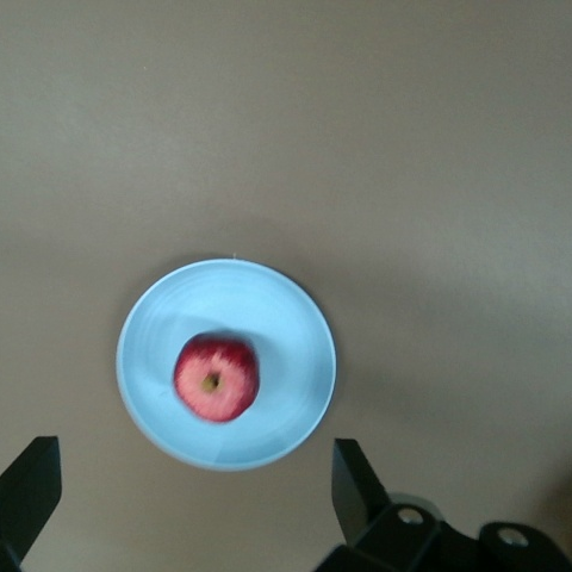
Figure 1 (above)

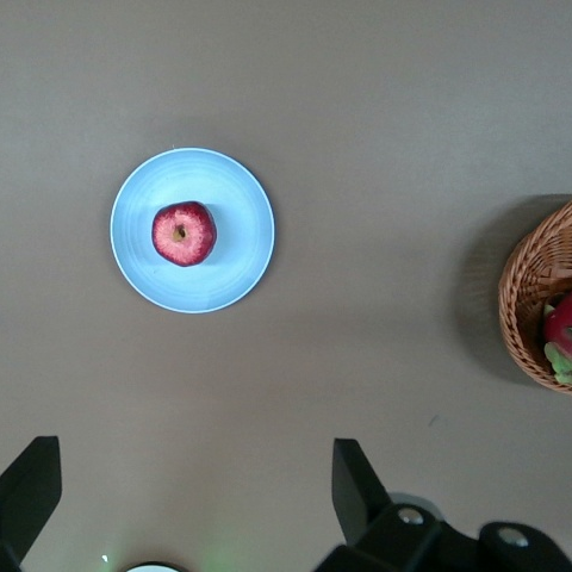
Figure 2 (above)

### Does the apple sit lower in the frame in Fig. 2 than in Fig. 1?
No.

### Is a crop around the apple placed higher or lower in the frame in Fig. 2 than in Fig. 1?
Higher.

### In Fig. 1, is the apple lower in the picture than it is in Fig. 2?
Yes.

